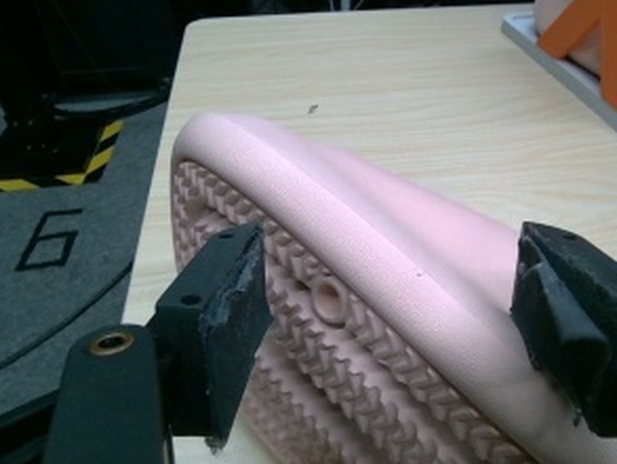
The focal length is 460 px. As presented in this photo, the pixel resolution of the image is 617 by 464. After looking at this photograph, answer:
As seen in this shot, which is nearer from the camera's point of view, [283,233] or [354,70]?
[283,233]

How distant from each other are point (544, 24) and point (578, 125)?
13.8cm

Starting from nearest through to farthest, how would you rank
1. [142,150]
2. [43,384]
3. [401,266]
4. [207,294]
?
1. [207,294]
2. [401,266]
3. [43,384]
4. [142,150]

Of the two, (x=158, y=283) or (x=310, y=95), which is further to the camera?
(x=310, y=95)

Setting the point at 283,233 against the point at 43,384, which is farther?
the point at 43,384

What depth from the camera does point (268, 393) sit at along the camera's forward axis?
0.149m

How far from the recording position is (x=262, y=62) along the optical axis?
0.426 metres

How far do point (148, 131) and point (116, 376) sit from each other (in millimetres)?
1606

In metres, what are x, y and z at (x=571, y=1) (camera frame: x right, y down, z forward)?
(0.228, -0.200, 0.373)

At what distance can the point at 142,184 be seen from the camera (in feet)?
4.447

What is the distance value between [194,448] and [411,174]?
0.657 ft

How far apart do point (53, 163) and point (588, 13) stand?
1446 millimetres

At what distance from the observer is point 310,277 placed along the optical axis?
12.0 cm

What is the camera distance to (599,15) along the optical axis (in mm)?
323

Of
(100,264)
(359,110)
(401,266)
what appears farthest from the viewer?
(100,264)

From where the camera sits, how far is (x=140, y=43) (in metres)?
1.581

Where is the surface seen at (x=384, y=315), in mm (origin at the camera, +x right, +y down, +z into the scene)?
(17, 18, 99)

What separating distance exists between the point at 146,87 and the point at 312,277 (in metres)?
1.746

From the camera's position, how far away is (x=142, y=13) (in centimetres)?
152.4

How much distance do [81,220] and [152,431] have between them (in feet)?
4.364

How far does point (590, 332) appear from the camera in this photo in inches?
2.75

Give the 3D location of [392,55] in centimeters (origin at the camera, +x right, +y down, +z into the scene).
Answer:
(8.1, -16.7, 42.9)

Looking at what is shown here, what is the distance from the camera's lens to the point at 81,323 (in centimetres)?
101.7
